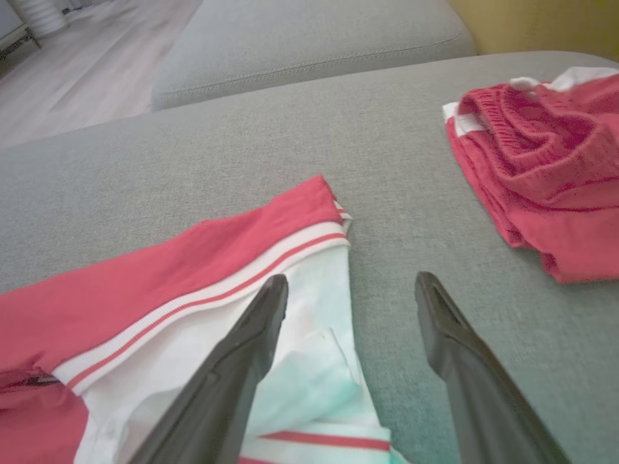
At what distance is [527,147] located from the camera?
18.6 cm

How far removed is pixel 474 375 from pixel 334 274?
0.101 m

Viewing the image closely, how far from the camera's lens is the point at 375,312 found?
0.162 meters

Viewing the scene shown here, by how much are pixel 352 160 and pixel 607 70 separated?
0.202 metres

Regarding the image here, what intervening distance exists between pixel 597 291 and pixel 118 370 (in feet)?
0.788

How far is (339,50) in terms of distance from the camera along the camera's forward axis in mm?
494

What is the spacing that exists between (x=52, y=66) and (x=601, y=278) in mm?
2777

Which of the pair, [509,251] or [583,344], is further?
[509,251]

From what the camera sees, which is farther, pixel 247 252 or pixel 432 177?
pixel 432 177

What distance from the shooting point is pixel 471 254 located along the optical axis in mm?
172

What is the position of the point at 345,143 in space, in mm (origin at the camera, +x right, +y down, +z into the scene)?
(30, -71, 258)

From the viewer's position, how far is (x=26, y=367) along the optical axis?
0.161 meters

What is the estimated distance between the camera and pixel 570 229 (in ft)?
0.504

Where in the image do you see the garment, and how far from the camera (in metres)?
(127, 284), 0.190 metres

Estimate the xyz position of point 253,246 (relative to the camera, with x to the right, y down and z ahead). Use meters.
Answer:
(-0.031, 0.009, 0.186)

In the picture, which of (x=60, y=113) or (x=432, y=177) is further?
(x=60, y=113)

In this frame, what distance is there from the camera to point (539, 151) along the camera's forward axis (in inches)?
6.57

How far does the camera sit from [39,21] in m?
2.568
